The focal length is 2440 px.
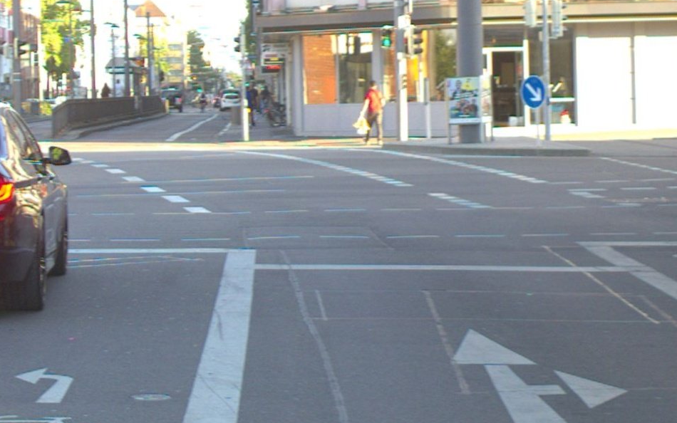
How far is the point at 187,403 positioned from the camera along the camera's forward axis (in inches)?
488

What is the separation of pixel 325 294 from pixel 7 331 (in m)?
3.48

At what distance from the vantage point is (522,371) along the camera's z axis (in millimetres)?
13894

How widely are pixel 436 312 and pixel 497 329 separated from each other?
36.9 inches

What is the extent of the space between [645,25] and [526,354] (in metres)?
56.8

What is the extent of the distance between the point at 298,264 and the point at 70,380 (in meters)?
7.75

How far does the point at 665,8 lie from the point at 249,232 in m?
45.3

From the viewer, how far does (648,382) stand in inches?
533

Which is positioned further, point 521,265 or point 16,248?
point 521,265

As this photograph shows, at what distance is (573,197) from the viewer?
3254 centimetres

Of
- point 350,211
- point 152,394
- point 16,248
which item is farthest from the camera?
point 350,211

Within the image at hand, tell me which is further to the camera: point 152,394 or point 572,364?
point 572,364

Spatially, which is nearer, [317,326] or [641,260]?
[317,326]

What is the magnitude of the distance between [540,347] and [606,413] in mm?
2953

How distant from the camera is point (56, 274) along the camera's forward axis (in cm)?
1619

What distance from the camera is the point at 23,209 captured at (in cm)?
1593

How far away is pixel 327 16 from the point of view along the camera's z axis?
239ft

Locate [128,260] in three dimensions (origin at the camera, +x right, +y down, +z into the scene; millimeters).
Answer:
(-1840, 434, 21347)

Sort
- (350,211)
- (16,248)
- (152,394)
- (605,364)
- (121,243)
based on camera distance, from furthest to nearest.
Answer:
(350,211)
(121,243)
(16,248)
(605,364)
(152,394)

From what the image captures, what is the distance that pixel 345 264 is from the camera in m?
20.9

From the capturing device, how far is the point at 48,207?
52.3 feet

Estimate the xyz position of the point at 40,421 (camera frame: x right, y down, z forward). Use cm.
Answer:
(-142, 100, 1167)

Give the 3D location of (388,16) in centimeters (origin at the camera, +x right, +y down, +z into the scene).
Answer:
(144, -563, 7076)
